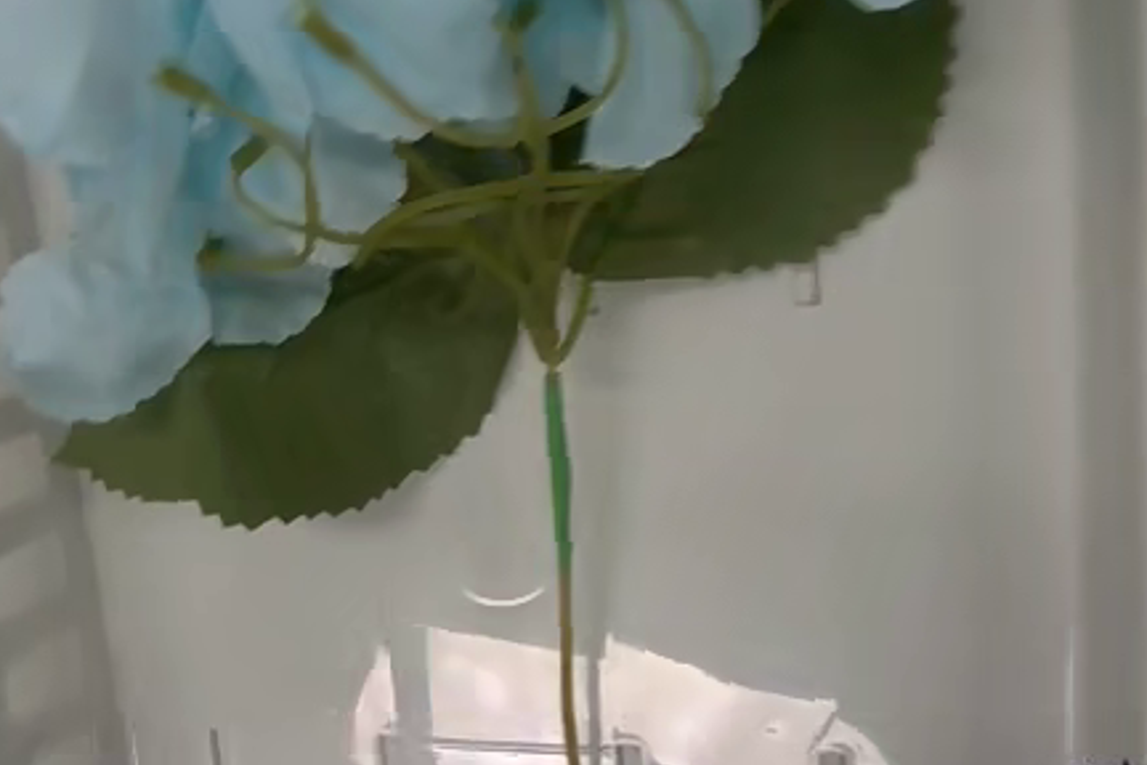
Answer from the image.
To reach the horizontal middle of the picture, the broad leaf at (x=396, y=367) must slide right.
The displacement taking the broad leaf at (x=396, y=367) to the stem at (x=556, y=426), expressed in the camera's left/right, up/down and forward/back, is 3 cm to the right, 1 cm down and 0 cm forward.
